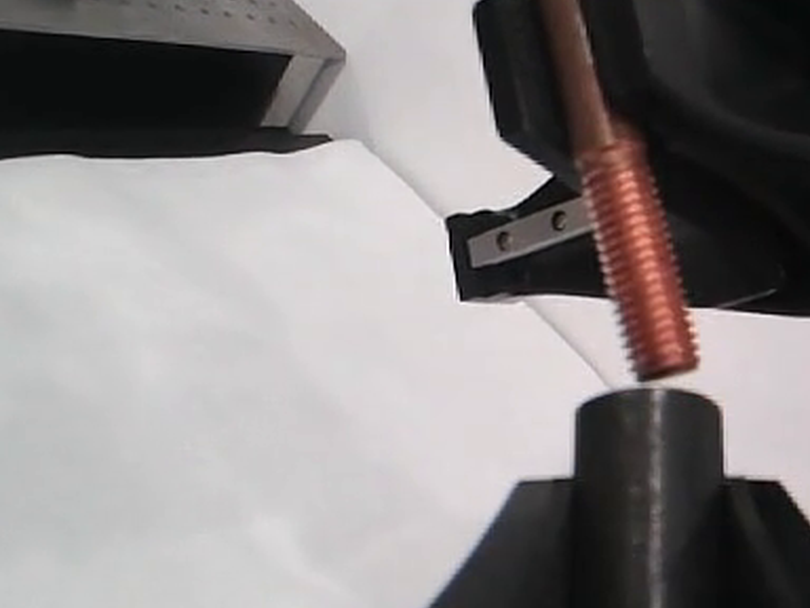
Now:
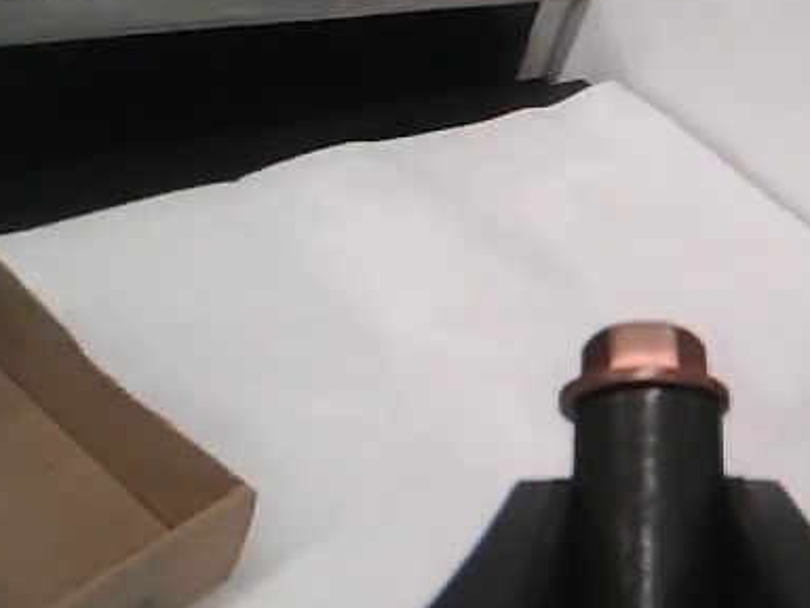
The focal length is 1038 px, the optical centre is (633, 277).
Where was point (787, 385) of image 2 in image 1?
[471, 436]
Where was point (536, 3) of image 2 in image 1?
[288, 56]
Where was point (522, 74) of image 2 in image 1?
[264, 122]
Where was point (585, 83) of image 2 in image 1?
[327, 138]
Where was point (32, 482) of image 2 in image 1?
out of view
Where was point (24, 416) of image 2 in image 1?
out of view
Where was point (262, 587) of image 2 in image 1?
out of view
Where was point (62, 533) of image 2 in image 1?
out of view
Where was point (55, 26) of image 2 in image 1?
out of view
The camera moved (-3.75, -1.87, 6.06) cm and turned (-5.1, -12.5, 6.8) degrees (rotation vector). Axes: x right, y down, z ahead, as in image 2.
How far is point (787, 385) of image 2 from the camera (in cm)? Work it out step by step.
Same point in image 1: (471, 436)
Lens distortion: small
Without the rotation = (471, 436) rotated by (5.1, 12.5, -6.8) degrees = (713, 346)
Disparity in x = 713 - 787 = -74 px
Pixels from centre = 713 - 633 = 80 px
Depth = (focal length * move right - pixels from centre * move ahead) / disparity = (1038 * (-3.75) - 80 * 6.06) / (-74) = (-3892.5 - 484.8) / (-74) = -4377.3 / (-74) = 59.2 cm
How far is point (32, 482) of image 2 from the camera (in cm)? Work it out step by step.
Same point in image 1: out of view, so can't triangulate
Depth ~ 35.2 cm
